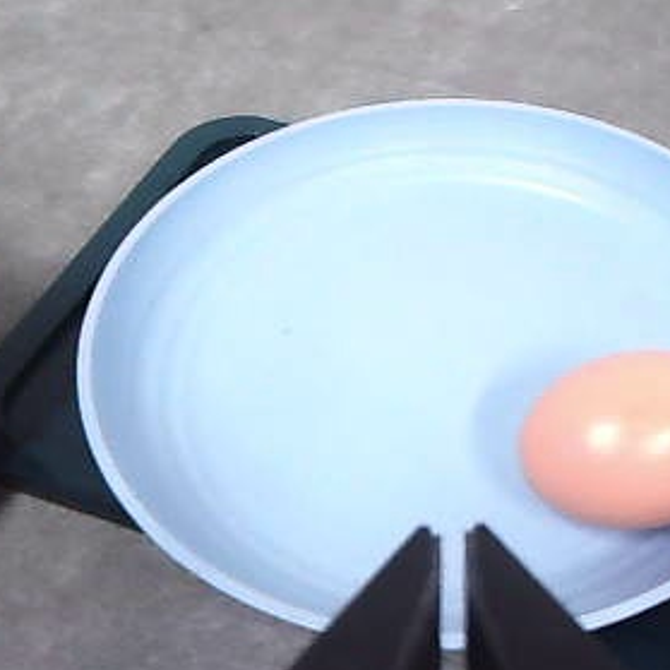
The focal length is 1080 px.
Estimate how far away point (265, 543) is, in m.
0.270
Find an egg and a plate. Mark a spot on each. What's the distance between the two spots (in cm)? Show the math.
Egg: pixel (644, 438), depth ≈ 25.4 cm
Plate: pixel (322, 337), depth ≈ 32.0 cm
Difference across the image ≈ 8.6 cm
Depth difference = 32.0 − 25.4 = 6.6 cm
Distance = √(difference across the image² + depth difference²) = √(8.6² + 6.6²) = 10.8 cm
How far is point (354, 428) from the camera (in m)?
0.299
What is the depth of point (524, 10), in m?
0.460
